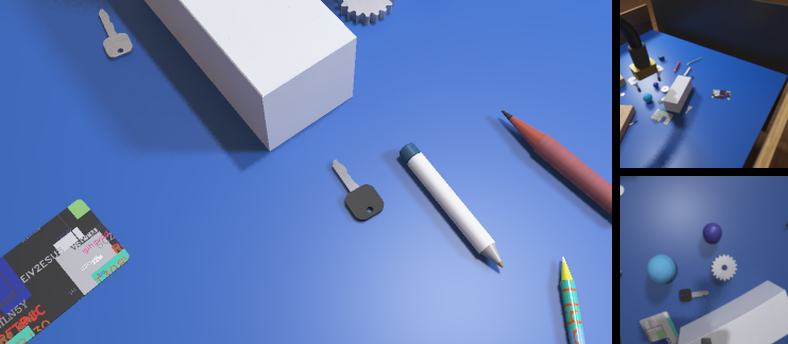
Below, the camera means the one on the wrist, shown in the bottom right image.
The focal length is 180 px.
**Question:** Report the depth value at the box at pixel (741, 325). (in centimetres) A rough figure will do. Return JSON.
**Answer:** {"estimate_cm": 23}

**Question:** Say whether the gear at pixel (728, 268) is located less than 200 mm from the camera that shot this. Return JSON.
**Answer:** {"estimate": false}

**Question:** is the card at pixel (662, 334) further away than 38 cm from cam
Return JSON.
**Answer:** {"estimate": false}

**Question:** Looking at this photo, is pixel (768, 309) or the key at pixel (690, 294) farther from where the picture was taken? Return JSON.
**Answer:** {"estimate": "key at pixel (690, 294)"}

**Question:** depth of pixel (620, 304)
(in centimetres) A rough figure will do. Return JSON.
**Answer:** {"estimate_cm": 28}

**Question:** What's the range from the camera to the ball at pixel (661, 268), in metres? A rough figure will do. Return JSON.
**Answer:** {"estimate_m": 0.24}

